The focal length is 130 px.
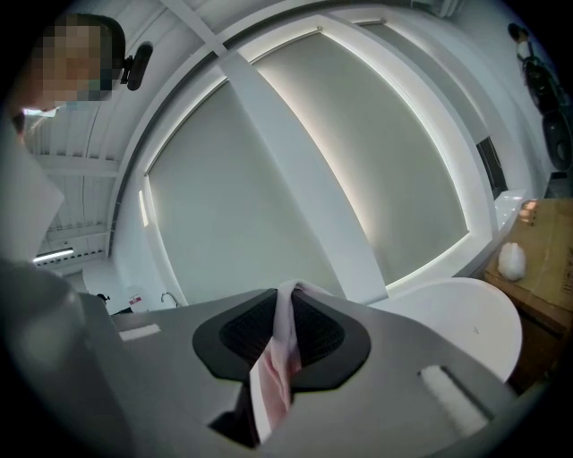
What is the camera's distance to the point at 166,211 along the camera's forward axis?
1089mm

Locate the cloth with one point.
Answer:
(277, 362)

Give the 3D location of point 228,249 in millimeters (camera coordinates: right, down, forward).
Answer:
(-418, 175, 919)

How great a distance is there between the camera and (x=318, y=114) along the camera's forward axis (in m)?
0.68

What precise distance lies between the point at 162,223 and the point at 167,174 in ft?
1.65

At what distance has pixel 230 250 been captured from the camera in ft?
3.01

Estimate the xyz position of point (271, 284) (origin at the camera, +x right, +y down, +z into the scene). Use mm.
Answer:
(-103, 402, 858)

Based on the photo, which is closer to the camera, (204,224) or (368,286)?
(368,286)

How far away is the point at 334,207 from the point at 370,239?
0.32m

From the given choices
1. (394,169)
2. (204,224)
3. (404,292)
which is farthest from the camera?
(204,224)

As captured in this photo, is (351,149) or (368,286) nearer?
(368,286)

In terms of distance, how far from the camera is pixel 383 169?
62.9 cm

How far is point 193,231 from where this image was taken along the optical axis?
39.30 inches

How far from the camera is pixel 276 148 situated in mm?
632

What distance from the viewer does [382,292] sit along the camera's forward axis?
54.3 cm

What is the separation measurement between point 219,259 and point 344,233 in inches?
34.71

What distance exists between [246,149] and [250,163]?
10.6 cm

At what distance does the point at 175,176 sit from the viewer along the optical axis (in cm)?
102.5
